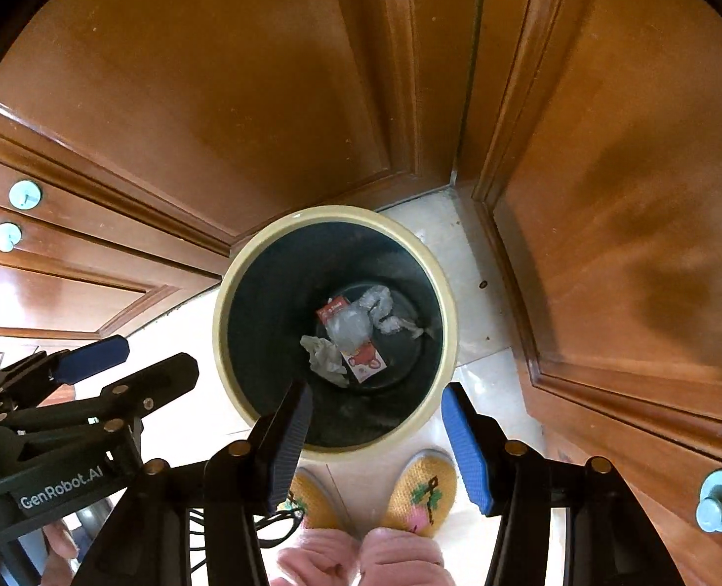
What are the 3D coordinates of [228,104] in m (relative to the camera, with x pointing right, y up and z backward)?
(-0.114, 0.164, -0.210)

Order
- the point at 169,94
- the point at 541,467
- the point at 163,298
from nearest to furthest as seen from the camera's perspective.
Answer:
the point at 541,467 → the point at 169,94 → the point at 163,298

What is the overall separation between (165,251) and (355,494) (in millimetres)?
496

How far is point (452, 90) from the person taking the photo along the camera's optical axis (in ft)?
0.866

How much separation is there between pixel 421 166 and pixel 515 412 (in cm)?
39.4

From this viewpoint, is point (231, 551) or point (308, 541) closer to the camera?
point (231, 551)

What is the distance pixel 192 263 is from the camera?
0.446m

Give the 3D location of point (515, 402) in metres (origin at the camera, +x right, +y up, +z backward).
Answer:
(0.237, -0.165, -0.403)

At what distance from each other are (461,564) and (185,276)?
0.754 meters

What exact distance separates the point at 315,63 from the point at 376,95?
0.081m

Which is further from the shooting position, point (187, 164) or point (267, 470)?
point (187, 164)

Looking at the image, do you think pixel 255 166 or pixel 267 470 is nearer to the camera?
pixel 267 470

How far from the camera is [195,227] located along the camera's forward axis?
36.6 cm

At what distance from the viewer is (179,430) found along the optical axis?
0.557 meters

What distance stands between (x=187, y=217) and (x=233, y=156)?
115 mm

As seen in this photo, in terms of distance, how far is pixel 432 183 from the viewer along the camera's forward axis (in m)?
0.454

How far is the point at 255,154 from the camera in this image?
289 millimetres

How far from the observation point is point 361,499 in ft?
1.444

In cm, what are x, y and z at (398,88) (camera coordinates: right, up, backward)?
(3.5, 20.5, -25.4)

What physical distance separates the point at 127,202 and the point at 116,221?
3.3 cm

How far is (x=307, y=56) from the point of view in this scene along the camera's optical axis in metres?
0.190

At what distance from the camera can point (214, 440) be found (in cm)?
53.7

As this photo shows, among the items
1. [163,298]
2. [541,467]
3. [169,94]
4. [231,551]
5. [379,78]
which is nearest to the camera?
[231,551]
